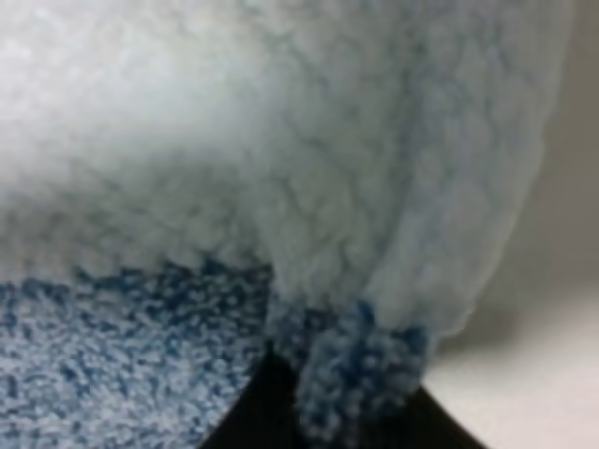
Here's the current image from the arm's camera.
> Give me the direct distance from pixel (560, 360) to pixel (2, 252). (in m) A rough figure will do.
Around 0.11 m
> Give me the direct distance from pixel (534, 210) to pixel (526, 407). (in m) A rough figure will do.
Around 0.04 m
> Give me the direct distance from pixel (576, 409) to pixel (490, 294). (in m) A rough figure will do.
Around 0.03 m
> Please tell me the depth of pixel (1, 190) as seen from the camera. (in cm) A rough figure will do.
Around 10 cm
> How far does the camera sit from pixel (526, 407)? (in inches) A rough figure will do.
Around 5 in
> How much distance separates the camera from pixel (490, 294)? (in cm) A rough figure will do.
Around 11 cm
